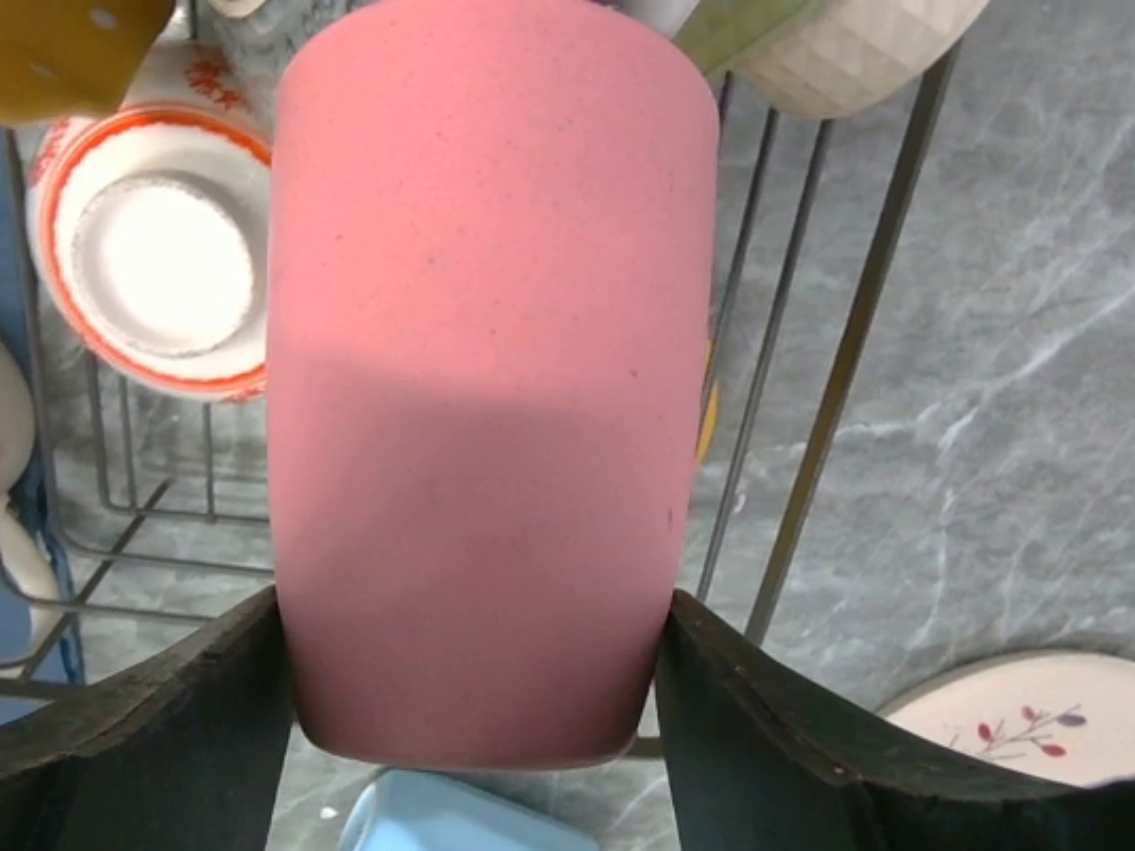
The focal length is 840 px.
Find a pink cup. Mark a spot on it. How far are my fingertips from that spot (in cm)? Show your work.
Where the fingertips would meet: pixel (474, 608), depth ~ 14.9 cm
Pink cup: pixel (495, 168), depth ~ 10.9 cm
Ahead = object depth - fingertip depth = 10.9 - 14.9 = -4.0 cm
Right of the fingertips ~ 0.4 cm
Down from the fingertips ~ -6.2 cm
Straight-line distance = sqrt(ahead**2 + right**2 + down**2) = sqrt((-4.0)**2 + 0.4**2 + (-6.2)**2) = 7.4 cm
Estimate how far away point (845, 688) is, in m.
0.406
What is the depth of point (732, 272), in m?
0.310
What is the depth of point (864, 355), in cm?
32.9
